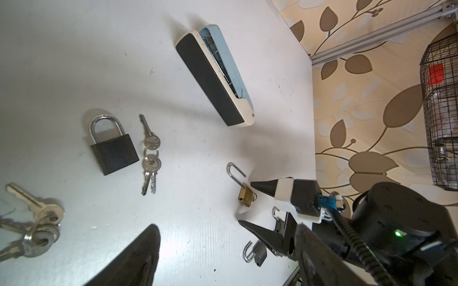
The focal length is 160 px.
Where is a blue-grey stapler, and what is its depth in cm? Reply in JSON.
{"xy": [202, 49], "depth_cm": 20.0}
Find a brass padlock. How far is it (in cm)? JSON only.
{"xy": [247, 197], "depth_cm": 29.5}
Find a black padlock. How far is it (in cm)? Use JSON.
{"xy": [115, 153], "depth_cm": 15.1}
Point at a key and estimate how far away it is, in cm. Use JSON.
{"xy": [48, 212], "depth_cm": 12.5}
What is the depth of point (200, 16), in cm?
25.2
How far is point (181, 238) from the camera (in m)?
0.208
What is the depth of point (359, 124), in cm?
63.2
